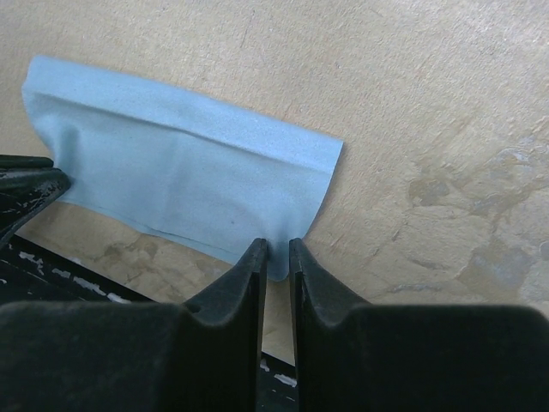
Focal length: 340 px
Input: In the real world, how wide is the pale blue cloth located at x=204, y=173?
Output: 69mm
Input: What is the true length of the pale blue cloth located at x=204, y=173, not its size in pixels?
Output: 140mm
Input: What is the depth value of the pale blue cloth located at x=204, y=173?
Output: 151mm
